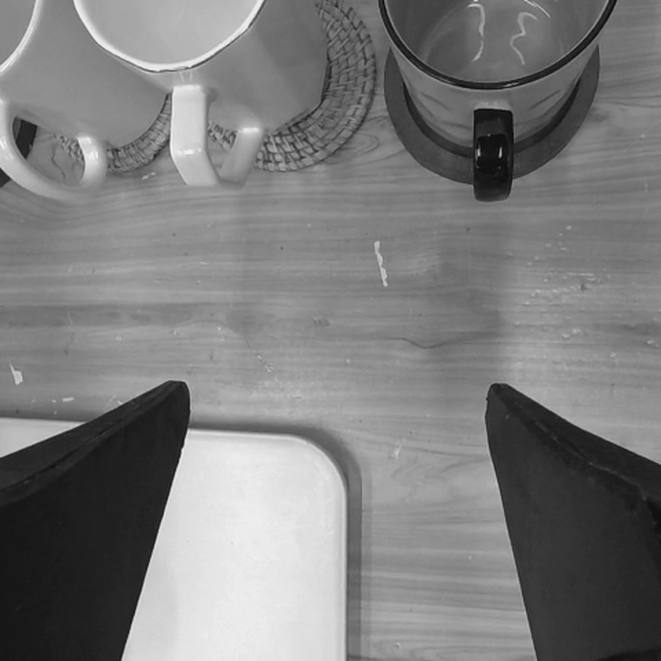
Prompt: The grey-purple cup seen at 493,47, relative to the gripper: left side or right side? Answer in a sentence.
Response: The answer is right.

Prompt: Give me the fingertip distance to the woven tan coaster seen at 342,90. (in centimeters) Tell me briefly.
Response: roughly 21.3 cm

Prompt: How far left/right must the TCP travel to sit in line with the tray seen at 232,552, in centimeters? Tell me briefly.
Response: 6.9 cm to the left, roughly.

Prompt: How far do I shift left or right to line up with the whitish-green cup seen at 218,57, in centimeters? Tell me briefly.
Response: Close to 4.5 cm to the left.

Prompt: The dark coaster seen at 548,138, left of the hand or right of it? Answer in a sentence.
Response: The answer is right.

